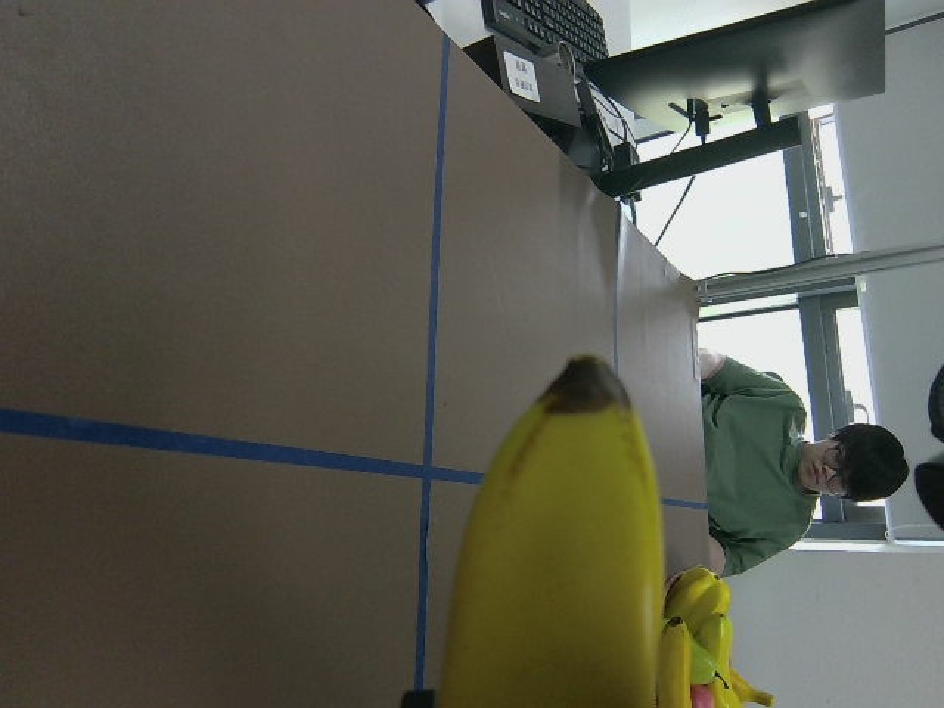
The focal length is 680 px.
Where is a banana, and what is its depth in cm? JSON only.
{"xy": [555, 623], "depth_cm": 10.9}
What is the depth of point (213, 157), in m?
0.396
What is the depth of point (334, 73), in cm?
49.2
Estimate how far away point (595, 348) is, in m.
0.844
